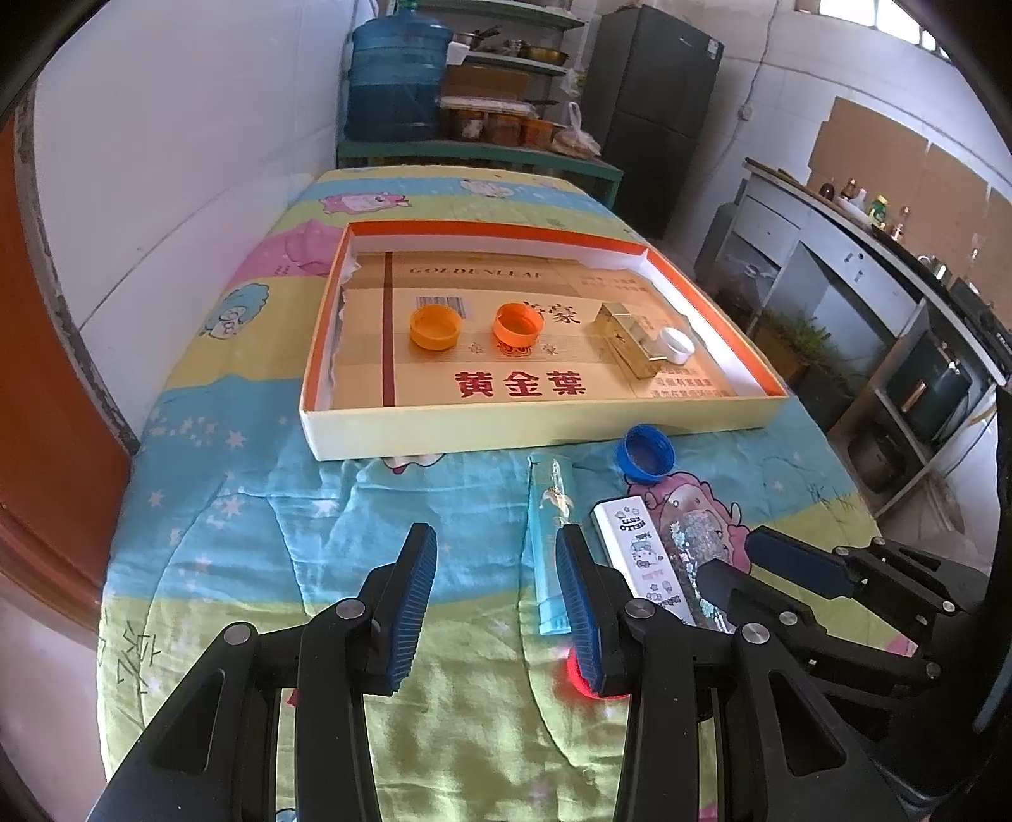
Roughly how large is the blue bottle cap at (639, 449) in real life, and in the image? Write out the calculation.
Actual span ≈ 3.0 cm
Edge pixels: (625, 435), (666, 476)
Apparent span = √((666 − 625)² + (476 − 435)²) = 58 px
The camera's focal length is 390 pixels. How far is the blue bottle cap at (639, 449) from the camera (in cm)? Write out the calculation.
Distance from the camera = focal length × actual span / apparent span = 390 × 3.0 / 58 = 20.2 cm
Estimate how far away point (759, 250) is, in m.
1.099
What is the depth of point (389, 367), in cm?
21.1
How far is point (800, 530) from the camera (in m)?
0.188
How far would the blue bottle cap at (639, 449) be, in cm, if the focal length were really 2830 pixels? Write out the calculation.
Distance from the camera = focal length × actual span / apparent span = 2830 × 3.0 / 58 = 146.4 cm
